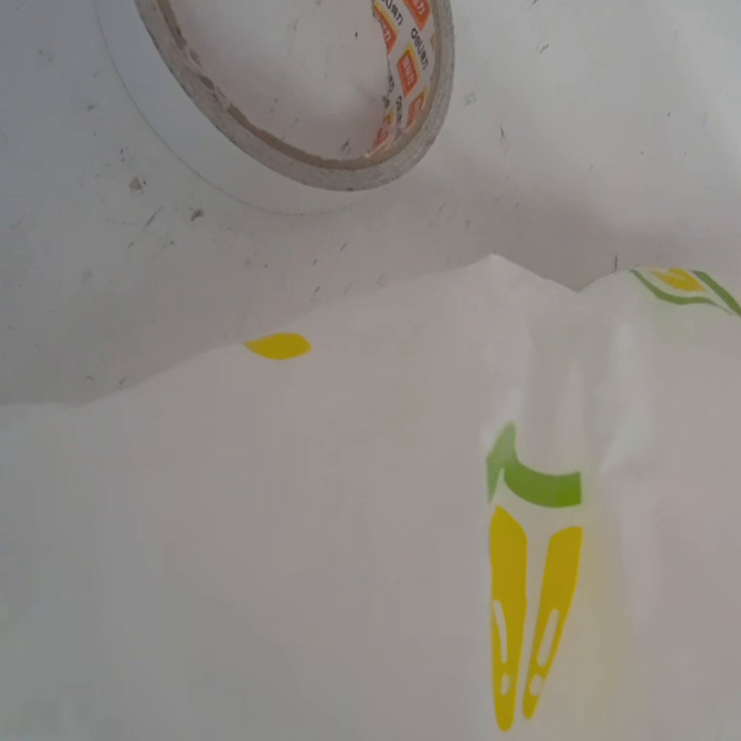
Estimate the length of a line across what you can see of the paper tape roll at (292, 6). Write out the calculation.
Actual size ≈ 9.6 cm
Edges: (96, 6), (449, 6)
Size in pixels = 449 - 96 = 353 px
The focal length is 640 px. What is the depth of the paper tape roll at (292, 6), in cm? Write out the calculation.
Depth = focal length * actual size / size in pixels = 640 * 9.6 / 353 = 17.4 cm
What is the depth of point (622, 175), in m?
0.294
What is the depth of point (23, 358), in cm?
14.7
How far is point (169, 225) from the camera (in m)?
0.167
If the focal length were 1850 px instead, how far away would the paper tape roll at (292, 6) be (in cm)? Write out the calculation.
Depth = focal length * actual size / size in pixels = 1850 * 9.6 / 353 = 50.3 cm
